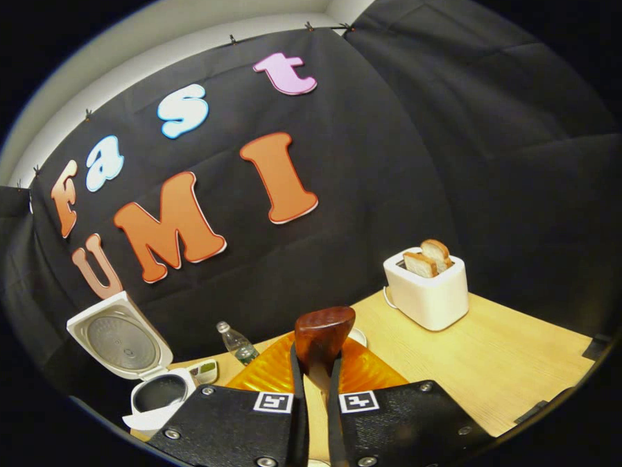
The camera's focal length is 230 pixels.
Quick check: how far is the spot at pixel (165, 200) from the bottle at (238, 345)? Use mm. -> I get 532 millimeters.
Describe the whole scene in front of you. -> I'm facing a light wooden table with several objects on it, including a white appliance with an open lid on the left and another with slices of bread on the right. My gripper is holding a reddish-brown object with a glossy surface. Behind the table hangs a black cloth with large colourful letters on it.
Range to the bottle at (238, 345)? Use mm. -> 444 millimeters.
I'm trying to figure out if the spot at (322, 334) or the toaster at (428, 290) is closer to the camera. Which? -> The spot at (322, 334), it seems.
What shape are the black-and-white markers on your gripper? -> The markers on my gripper are square.
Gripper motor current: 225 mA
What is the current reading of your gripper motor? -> My gripper motor current reads 225 mA.
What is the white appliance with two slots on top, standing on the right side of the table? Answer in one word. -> Toaster
